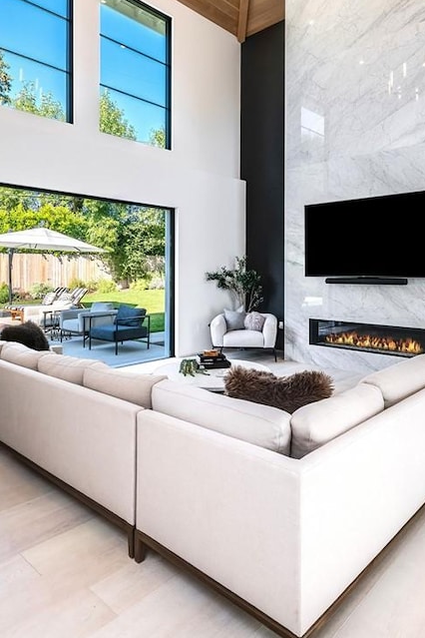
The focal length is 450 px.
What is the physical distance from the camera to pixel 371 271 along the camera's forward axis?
567 centimetres

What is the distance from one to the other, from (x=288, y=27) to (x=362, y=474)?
6.57 metres

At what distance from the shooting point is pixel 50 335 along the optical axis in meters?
5.98

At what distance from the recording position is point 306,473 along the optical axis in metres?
1.50

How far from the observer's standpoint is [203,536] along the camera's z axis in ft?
6.08

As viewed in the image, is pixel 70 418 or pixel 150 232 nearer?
pixel 70 418

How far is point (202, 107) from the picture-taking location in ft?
22.7

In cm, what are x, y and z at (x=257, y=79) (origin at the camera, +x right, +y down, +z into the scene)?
(77, -409, 728)

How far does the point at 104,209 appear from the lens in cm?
594

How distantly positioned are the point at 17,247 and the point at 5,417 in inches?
109

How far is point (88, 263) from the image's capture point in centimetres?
607

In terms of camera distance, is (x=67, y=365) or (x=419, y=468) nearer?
(x=419, y=468)

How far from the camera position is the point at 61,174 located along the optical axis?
5288mm

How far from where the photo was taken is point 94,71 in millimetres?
5507

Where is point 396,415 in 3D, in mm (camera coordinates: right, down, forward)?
(797, 409, 1984)

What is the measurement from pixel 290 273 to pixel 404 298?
5.46 ft

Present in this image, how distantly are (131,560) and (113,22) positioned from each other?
6274mm

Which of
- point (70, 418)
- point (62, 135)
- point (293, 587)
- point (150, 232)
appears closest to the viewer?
point (293, 587)

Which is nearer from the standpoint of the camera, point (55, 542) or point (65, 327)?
point (55, 542)

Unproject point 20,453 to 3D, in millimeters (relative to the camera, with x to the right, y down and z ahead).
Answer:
(-1200, 824, 3069)

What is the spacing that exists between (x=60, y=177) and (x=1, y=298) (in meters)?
1.54

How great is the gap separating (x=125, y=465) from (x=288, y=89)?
19.4 feet

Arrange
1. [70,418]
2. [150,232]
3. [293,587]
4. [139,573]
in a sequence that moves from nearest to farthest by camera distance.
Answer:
[293,587]
[139,573]
[70,418]
[150,232]
